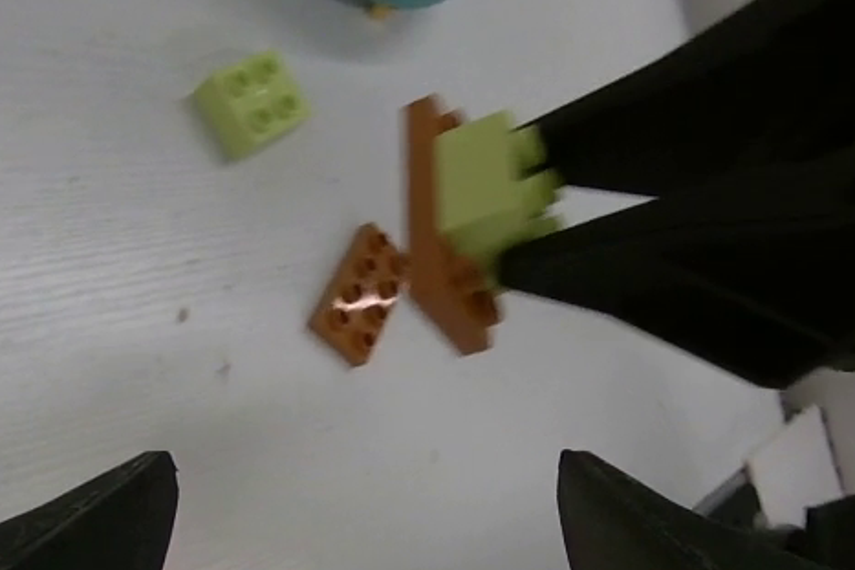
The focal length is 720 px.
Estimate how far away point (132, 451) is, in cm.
25.8
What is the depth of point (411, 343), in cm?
35.9
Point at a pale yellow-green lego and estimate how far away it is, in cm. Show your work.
Location: (251, 103)
Edge pixels: (211, 126), (291, 78)
Span in the image = sqrt((291 - 211)**2 + (126 - 78)**2) = 93 px
Actual span ~ 4.1 cm
Depth = focal length * actual span / span in the image = 720 * 4.1 / 93 = 31.7 cm
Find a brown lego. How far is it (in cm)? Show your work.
Location: (361, 294)
Edge pixels: (332, 279), (391, 309)
Span in the image = sqrt((391 - 332)**2 + (309 - 279)**2) = 66 px
Actual span ~ 3.1 cm
Depth = focal length * actual span / span in the image = 720 * 3.1 / 66 = 33.8 cm
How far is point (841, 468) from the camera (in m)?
0.721
